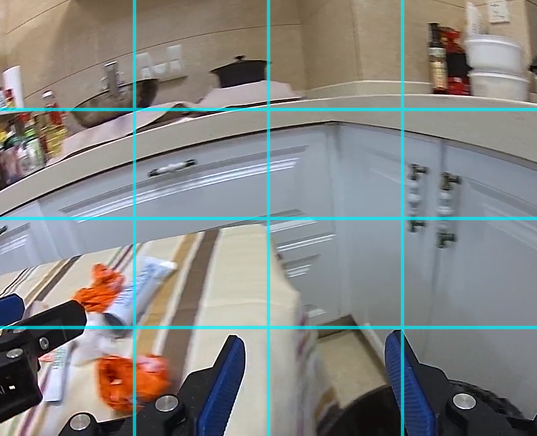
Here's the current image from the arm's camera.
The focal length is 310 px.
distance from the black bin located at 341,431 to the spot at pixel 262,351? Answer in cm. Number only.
20.9
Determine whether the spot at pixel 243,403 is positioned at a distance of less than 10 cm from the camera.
No
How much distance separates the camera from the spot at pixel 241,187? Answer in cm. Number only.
77.5
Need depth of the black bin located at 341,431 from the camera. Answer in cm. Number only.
31.8
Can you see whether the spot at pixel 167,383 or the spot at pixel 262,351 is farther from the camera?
spot at pixel 262,351
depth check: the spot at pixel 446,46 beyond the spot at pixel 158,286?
Yes
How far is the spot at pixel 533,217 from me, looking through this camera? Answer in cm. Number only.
25.5
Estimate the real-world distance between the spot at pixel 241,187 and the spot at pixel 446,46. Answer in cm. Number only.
70.7
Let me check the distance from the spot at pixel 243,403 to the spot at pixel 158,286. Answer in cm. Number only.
20.2
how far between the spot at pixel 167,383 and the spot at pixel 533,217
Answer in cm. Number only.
39.3
